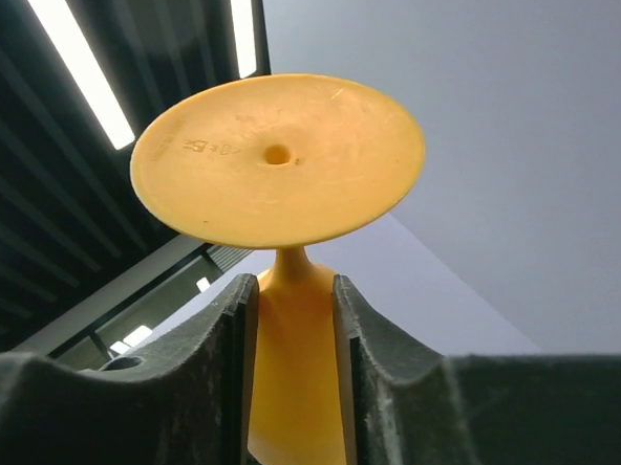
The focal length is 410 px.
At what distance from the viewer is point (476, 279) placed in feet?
2.970

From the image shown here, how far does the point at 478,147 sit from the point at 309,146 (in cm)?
59.6

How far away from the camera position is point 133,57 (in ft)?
4.788

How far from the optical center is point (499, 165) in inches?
25.12

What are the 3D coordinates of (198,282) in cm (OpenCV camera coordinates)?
(-69.2, 30.9, 254.6)

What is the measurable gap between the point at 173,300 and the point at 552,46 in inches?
94.90

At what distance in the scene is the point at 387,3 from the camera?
1.874 feet

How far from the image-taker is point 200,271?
2.567 metres

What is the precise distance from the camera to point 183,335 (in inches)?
3.56

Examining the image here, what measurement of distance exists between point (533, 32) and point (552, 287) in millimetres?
470

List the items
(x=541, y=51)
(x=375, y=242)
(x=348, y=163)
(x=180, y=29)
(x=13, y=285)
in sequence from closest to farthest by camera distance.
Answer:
(x=348, y=163), (x=541, y=51), (x=375, y=242), (x=180, y=29), (x=13, y=285)

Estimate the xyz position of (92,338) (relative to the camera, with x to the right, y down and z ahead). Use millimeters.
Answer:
(-1290, 631, 2417)

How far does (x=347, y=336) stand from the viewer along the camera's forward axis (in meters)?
0.092

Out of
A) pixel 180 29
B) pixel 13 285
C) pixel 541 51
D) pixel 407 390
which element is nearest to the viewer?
pixel 407 390

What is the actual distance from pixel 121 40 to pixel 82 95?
25.4 cm

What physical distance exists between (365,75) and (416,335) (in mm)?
560

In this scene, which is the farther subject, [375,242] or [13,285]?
[13,285]

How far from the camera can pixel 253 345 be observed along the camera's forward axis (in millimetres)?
130

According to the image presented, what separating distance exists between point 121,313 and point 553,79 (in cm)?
253.3

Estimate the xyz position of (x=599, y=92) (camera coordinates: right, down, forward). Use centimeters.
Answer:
(32.5, -15.7, 45.6)

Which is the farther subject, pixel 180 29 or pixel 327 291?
pixel 180 29

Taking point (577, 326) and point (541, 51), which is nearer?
point (541, 51)

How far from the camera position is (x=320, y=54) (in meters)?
0.763
